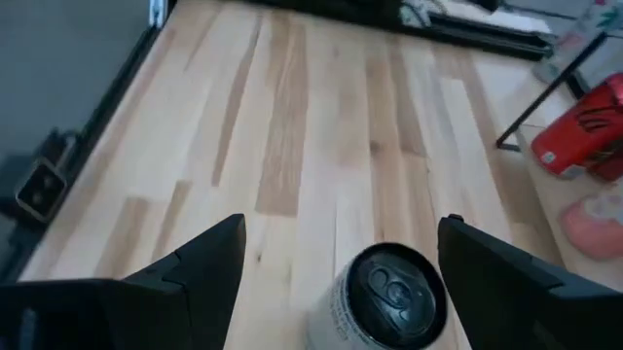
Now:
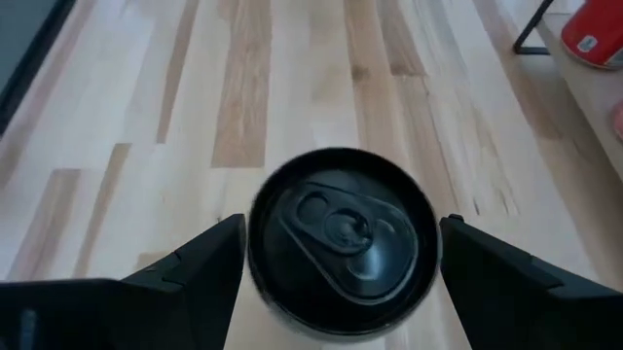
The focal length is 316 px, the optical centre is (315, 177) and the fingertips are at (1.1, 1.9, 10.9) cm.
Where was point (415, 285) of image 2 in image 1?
[428, 331]
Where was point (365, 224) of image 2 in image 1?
[408, 292]
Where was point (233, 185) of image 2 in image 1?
[272, 231]
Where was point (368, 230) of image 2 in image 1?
[410, 296]
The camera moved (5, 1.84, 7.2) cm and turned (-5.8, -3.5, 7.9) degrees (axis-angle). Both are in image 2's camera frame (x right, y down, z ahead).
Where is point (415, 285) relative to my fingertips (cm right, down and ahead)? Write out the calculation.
In image 1: (428, 331)
Lens distortion: small
Corrected for the turn = (428, 331) rotated by (5.8, 3.5, -7.9) degrees = (463, 279)
Parallax in x = 463 - 415 = 48 px
Pixels from centre = 463 - 315 = 148 px
Depth = (focal length × move right - pixels from centre × move ahead) / parallax = (316 × 5 - 148 × 7.2) / 48 = (1580 - 1065.6) / 48 = 514.4 / 48 = 10.7 cm
Right of the camera = (x - centre x) × depth / focal length = (415 - 315) × 10.7 / 316 = 3.4 cm
Down from the camera = (y - centre y) × depth / focal length = (285 - 177) × 10.7 / 316 = 3.7 cm
From the fingertips = (right, down, depth) - fingertips = (3.4, 3.7, 10.7) - (1.1, 1.9, 10.9) = (2.3, 1.8, -0.2) cm
Would the fingertips close on that exact spot? maybe
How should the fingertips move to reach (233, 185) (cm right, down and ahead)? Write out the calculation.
In image 1: (272, 231)
Lens distortion: small
Corrected for the turn = (272, 231) rotated by (5.8, 3.5, -7.9) degrees = (297, 202)
Parallax in x = 297 - 233 = 64 px
Pixels from centre = 297 - 315 = -18 px
Depth = (focal length × move right - pixels from centre × move ahead) / parallax = (316 × 5 - (-18) × 7.2) / 64 = (1580 - (-129.6)) / 64 = 1709.6 / 64 = 26.7 cm
Right of the camera = (x - centre x) × depth / focal length = (233 - 315) × 26.7 / 316 = -6.9 cm
Down from the camera = (y - centre y) × depth / focal length = (185 - 177) × 26.7 / 316 = 0.7 cm
From the fingertips = (right, down, depth) - fingertips = (-6.9, 0.7, 26.7) - (1.1, 1.9, 10.9) = (-8.0, -1.2, 15.8) cm
Would the fingertips close on that exact spot? no
